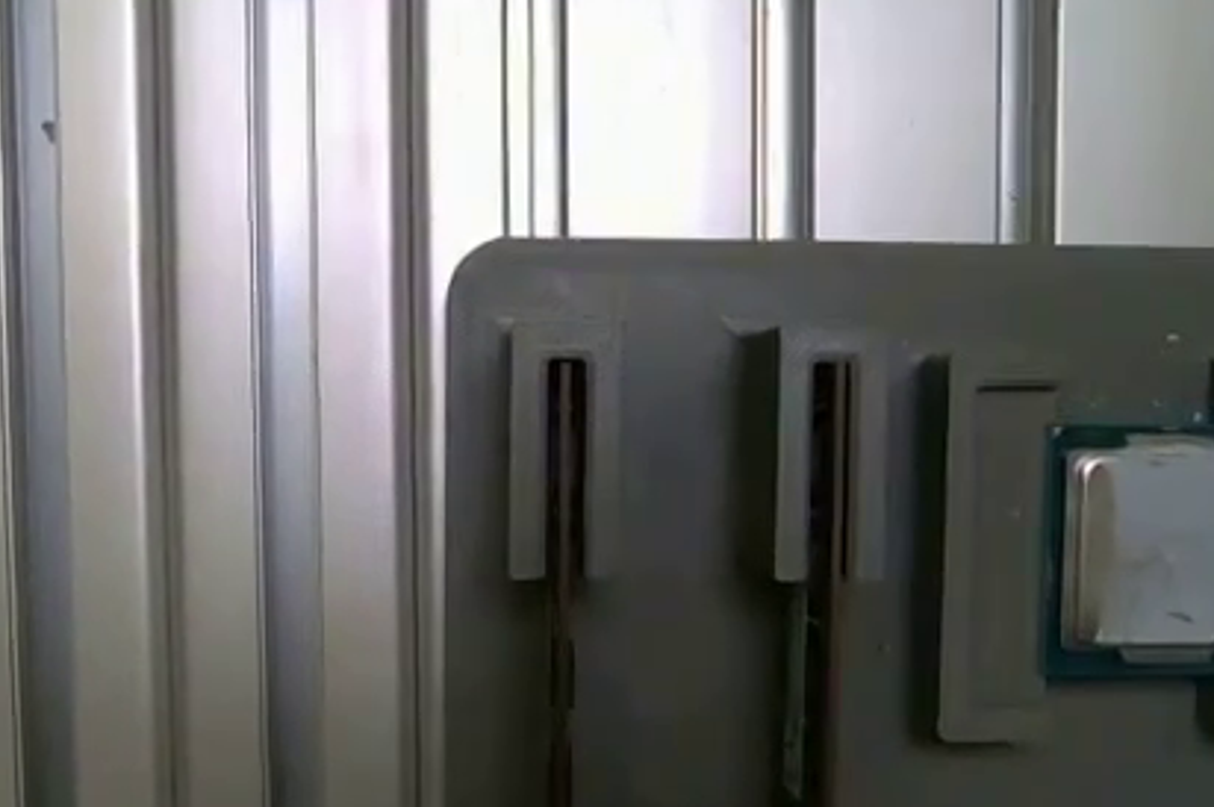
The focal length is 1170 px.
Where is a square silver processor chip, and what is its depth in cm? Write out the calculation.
Pixel: (1174, 516)
Edges: (1167, 651), (1175, 436)
Size in pixels = sqrt((1175 - 1167)^2 + (651 - 436)^2) = 215 px
True size: about 3.1 cm
Distance from the camera = focal length * true size / size in pixels = 1170 * 3.1 / 215 = 16.9 cm
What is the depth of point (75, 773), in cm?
18.6
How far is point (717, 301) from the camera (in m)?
0.175
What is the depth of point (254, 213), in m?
0.181
